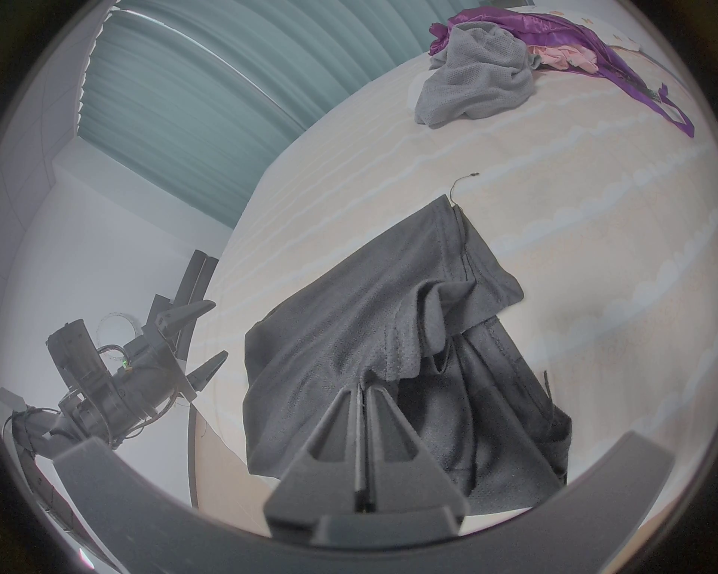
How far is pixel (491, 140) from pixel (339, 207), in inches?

8.8

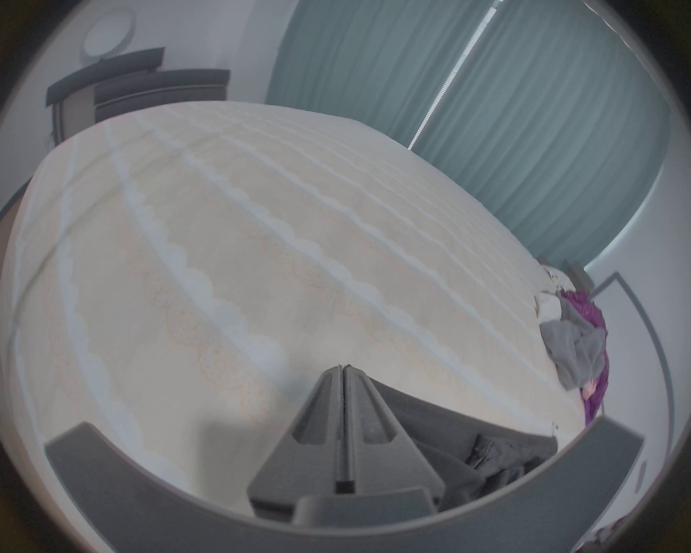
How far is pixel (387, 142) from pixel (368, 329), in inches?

35.6

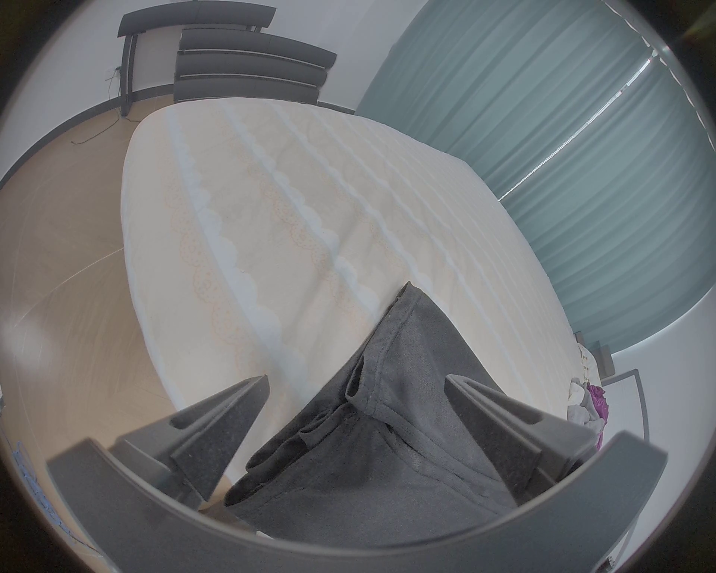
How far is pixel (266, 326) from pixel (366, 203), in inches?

6.7

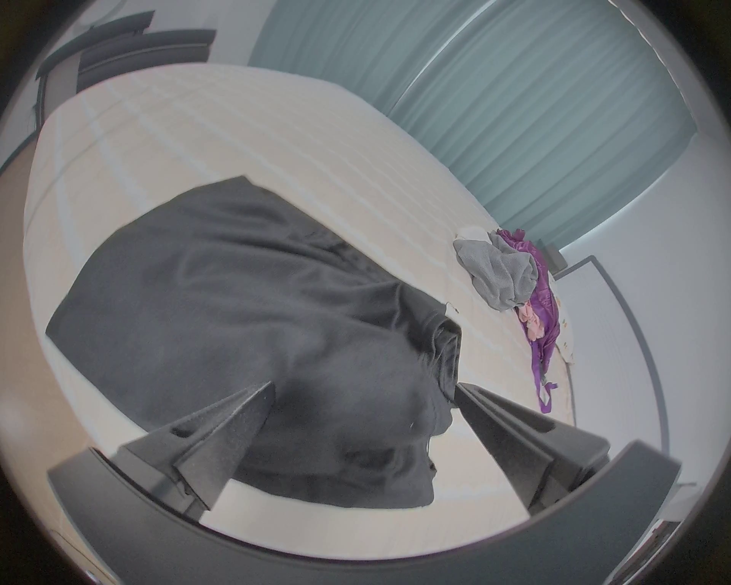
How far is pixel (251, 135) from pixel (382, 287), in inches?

12.0

